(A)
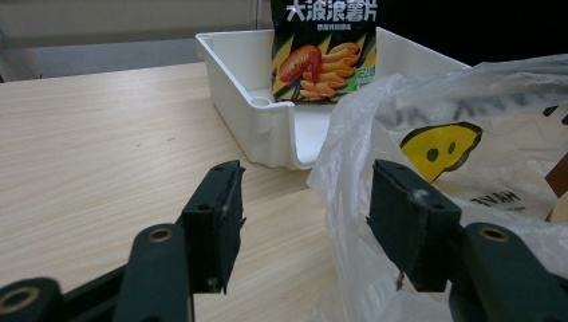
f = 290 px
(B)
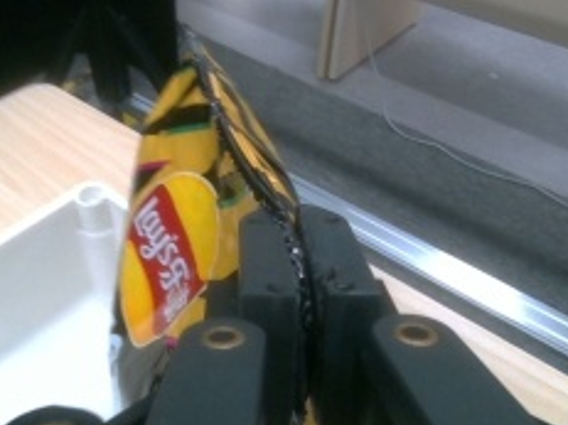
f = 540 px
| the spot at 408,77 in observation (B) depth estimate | 1.790 metres |
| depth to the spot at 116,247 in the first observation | 0.213 metres |
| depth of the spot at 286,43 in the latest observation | 1.904 metres |
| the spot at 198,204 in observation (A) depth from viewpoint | 0.074 metres |
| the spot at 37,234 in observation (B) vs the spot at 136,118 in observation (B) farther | the spot at 136,118 in observation (B) |
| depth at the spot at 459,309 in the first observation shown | 0.070 metres |
